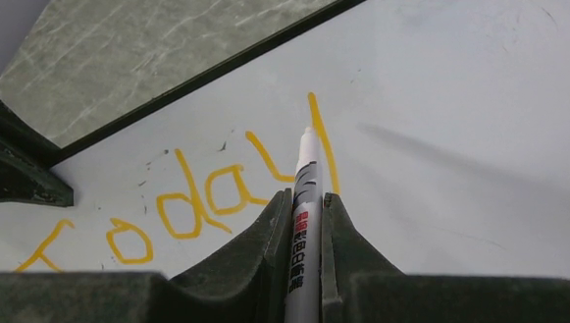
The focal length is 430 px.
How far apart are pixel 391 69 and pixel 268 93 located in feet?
0.20

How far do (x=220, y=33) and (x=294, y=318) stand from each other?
45.0 cm

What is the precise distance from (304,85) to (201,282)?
14.9cm

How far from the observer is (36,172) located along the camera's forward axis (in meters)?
0.24

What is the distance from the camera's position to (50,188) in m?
0.25

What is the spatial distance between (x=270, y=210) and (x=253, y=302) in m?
0.06

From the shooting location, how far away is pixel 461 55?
191 mm

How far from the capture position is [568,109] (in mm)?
194

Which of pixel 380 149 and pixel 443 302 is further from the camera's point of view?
pixel 380 149

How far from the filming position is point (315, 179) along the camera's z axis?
14.4 cm

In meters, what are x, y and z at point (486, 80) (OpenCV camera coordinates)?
(0.096, -0.039, 0.194)

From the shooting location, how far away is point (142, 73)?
532 mm

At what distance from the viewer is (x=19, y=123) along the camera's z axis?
0.24 metres

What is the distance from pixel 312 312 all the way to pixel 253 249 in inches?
0.72

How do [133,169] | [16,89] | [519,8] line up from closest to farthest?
[519,8]
[133,169]
[16,89]

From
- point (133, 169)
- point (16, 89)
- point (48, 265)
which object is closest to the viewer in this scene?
point (133, 169)

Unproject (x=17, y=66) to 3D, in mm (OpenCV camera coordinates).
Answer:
(-379, -136, 635)

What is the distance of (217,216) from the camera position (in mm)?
255

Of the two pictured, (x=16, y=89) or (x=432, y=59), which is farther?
(x=16, y=89)

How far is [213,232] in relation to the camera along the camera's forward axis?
26.0cm

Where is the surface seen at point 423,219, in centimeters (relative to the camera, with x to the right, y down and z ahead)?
(7.9, 3.3, 23.6)

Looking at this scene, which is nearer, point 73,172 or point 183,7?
point 73,172

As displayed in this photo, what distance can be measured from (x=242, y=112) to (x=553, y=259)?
0.652 ft
